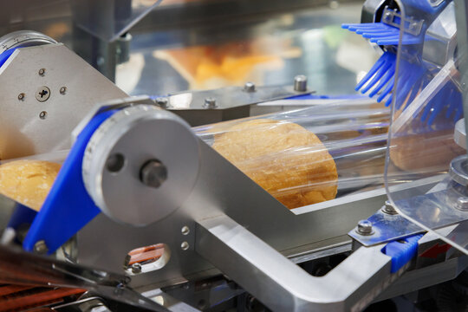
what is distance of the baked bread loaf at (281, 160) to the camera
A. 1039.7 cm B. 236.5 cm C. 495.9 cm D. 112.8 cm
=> D.
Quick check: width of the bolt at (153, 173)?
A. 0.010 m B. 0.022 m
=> B.
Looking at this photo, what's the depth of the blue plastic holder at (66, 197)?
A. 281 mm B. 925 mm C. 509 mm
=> B.
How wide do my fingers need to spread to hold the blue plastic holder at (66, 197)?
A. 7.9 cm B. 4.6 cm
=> B.
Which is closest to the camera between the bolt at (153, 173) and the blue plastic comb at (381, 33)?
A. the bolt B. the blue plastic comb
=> A.
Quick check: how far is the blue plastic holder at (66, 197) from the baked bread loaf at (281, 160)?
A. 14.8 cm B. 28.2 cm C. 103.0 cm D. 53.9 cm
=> B.
